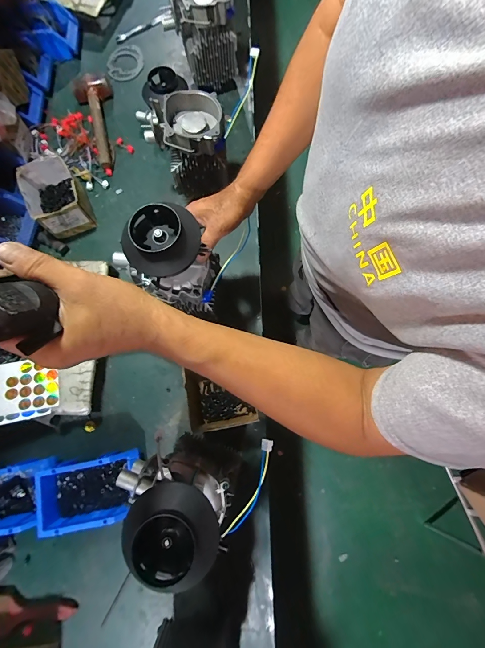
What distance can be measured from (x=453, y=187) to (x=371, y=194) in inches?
2.66

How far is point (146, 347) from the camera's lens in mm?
258

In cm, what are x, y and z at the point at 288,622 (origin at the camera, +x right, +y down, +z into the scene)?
(16.8, 109.6, 109.6)

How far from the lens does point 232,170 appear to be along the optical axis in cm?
78.8

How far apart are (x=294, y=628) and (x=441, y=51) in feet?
5.184

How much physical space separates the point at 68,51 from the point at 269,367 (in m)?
1.171

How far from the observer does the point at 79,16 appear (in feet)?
2.874

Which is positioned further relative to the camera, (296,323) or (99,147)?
(296,323)

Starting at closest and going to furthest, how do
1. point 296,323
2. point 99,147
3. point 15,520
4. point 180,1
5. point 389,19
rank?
point 389,19, point 15,520, point 180,1, point 99,147, point 296,323

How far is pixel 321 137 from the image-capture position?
0.954 ft

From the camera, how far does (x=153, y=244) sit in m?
0.406

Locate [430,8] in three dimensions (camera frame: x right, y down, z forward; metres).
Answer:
(0.096, -0.161, 0.153)

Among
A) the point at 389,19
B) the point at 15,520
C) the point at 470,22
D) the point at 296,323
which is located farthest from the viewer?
the point at 296,323

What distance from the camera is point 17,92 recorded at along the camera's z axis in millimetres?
756

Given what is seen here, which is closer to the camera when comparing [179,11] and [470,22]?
[470,22]

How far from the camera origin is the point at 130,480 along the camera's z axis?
1.398ft

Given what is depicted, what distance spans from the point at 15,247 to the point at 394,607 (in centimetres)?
167.1

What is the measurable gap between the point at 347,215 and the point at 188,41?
79.9cm

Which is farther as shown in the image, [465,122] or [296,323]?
[296,323]

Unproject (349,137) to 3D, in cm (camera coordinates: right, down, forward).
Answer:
(8.7, -15.1, 24.3)

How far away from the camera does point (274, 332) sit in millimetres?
1429

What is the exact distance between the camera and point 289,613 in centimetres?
111.0

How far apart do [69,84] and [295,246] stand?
1014 millimetres
